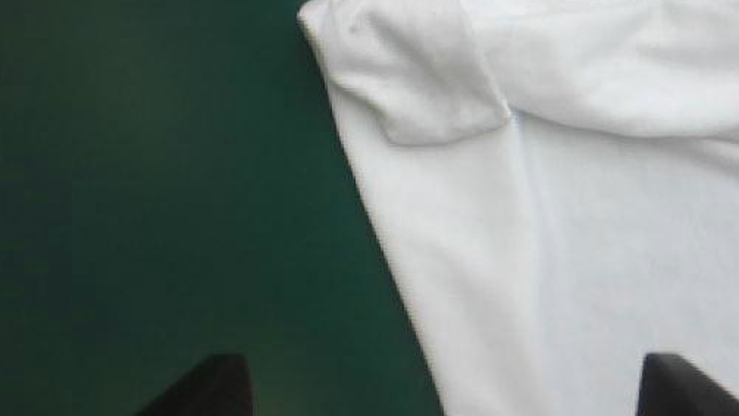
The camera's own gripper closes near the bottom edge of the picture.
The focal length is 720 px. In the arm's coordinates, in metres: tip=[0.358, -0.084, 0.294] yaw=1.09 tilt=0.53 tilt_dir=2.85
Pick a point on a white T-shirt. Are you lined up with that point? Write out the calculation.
White T-shirt: pixel (606, 177)
Going straight down, the gripper lands at: (497, 354)
Gap right in the image ≈ 0.050 m
Gap up in the image ≈ 0.075 m
Image right, in the arm's axes = (cos(yaw), sin(yaw)) = (cos(1.09), sin(1.09)) = (0.462, 0.887)
Image up, in the arm's axes = (-sin(yaw), cos(yaw)) = (-0.887, 0.462)
Move = gap right × image right + gap up × image up = 0.050 × (0.462, 0.887) + 0.075 × (-0.887, 0.462) = (-0.043, 0.079) m
Goal = tip + move = (0.358, -0.084) + (-0.043, 0.079) = (0.315, -0.005) m
Length of the move = √((-0.043)² + 0.079²) = 0.090 m
Lined up (within 0.02 m)? 0.090 ≥ 0.02, so no
